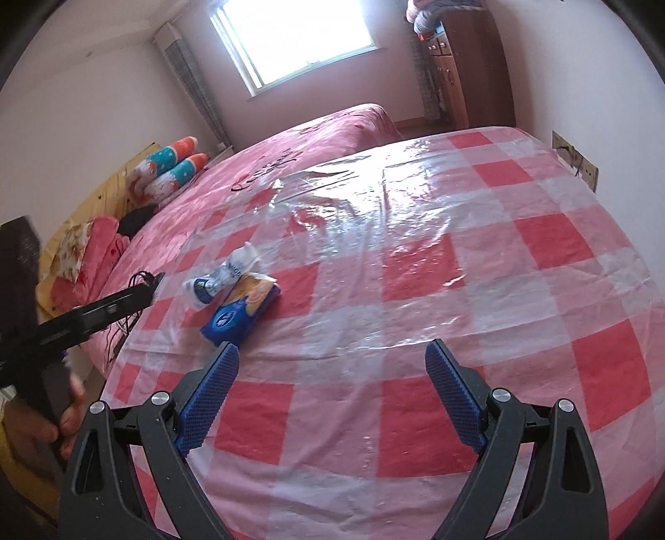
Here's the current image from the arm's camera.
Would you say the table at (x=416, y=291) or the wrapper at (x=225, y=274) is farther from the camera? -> the wrapper
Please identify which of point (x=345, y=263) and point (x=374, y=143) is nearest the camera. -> point (x=345, y=263)
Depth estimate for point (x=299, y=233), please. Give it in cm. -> roughly 27.8cm
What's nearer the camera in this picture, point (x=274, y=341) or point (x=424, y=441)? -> point (x=424, y=441)
